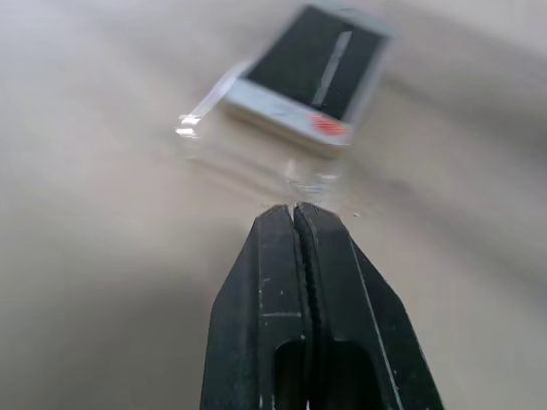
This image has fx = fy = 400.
Q: Now determine: the surface at (261,236) or the surface at (375,95), which is farther from the camera?
A: surface at (375,95)
Q: Now determine: the surface at (236,148) or the surface at (303,36), which is farther from the camera?
A: surface at (303,36)
Q: Now determine: the surface at (377,90) or the surface at (234,180), which is farther from the camera?
A: surface at (377,90)
Q: Estimate the distance from the camera to the surface at (270,312). Answer in millimetres. Just the number.
A: 61
Q: distance from the surface at (303,36) to the surface at (234,180)? Answer in millimetres. Just the number.
A: 104
Q: How much is the distance from the surface at (377,90) to the surface at (270,312)? Answer in millimetres. Just the number.
A: 147
